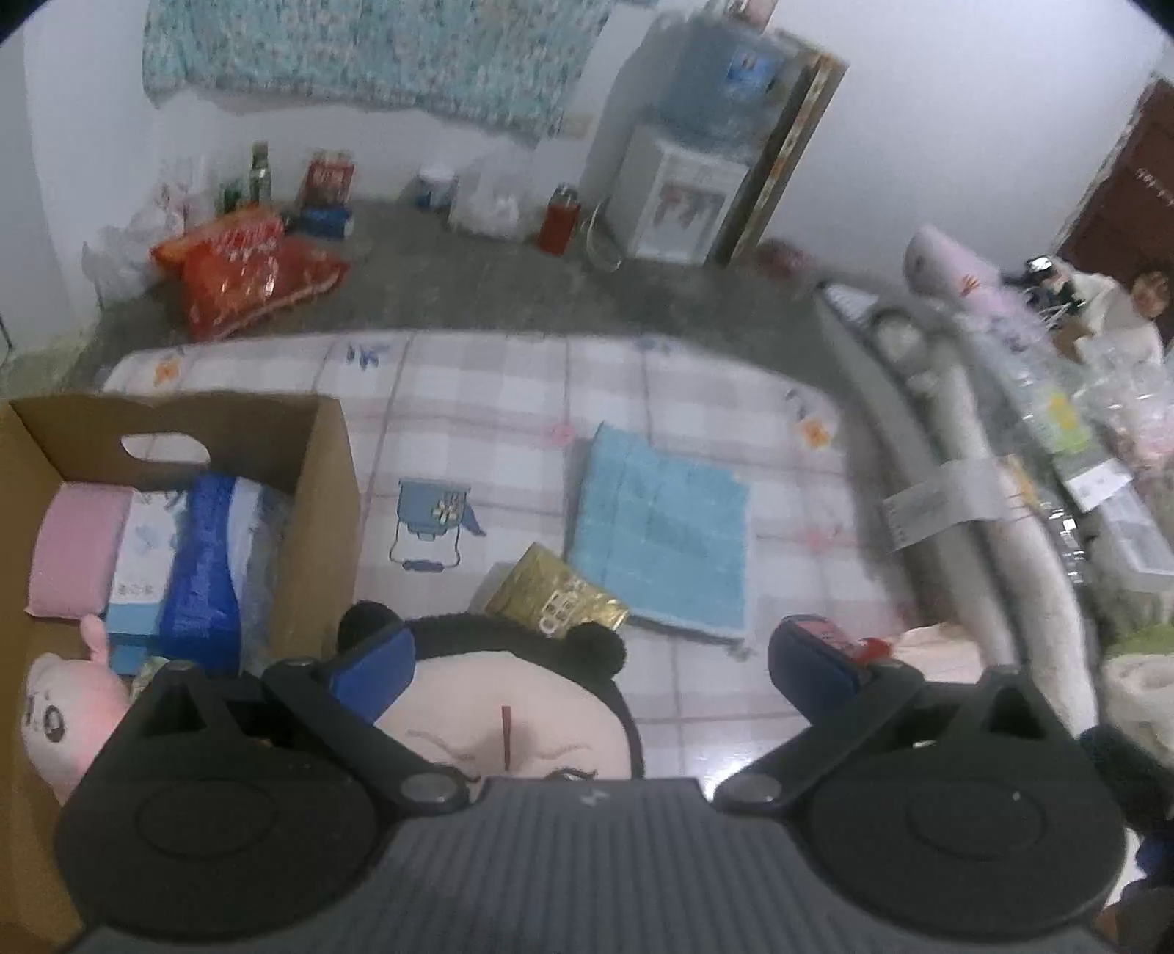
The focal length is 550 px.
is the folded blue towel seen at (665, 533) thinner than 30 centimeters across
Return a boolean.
true
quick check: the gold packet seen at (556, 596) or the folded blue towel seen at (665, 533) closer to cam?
the gold packet
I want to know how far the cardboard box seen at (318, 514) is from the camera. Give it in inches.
10.0 inches
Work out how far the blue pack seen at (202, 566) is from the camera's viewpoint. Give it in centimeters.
25.2 centimeters
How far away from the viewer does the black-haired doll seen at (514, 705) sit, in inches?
8.7 inches
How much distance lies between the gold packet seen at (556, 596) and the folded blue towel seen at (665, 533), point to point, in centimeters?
11.2 centimeters
